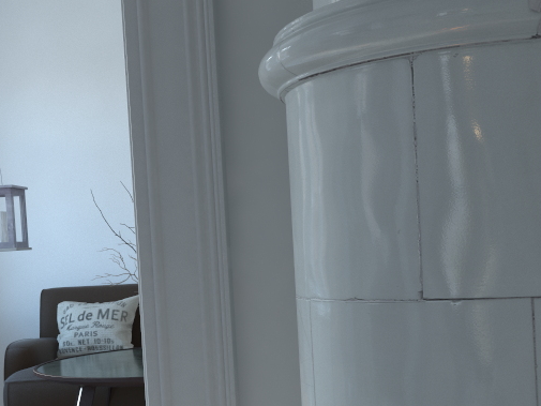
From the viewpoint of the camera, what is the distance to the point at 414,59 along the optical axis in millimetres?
1221

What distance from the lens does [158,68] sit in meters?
1.83

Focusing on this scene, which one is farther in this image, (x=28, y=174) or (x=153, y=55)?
(x=28, y=174)

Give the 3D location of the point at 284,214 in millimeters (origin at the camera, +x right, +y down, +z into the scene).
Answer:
(27, 24, 1841)

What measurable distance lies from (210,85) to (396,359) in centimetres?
77

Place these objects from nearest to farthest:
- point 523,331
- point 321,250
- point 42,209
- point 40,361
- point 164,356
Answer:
point 523,331, point 321,250, point 164,356, point 40,361, point 42,209

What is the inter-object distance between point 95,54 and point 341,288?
16.4 feet

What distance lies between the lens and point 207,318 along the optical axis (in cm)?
180

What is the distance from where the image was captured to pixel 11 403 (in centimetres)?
506

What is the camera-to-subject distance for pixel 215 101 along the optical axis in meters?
1.81

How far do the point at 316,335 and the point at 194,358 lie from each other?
1.60 ft

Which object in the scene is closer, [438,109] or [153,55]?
[438,109]

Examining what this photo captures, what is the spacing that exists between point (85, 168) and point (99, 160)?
4.1 inches

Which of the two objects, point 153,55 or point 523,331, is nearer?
point 523,331

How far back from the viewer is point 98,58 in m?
6.04

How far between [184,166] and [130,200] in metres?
4.23

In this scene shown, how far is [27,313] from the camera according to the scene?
6046 mm

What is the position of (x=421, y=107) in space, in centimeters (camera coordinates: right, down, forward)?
(19, -12, 121)

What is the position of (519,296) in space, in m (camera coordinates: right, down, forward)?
(0.31, 0.11, 1.16)

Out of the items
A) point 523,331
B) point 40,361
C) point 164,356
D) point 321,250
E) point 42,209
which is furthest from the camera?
point 42,209

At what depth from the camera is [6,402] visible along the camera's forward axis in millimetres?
5082

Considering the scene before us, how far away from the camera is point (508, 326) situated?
1162 millimetres

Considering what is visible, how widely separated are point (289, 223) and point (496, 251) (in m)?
0.71
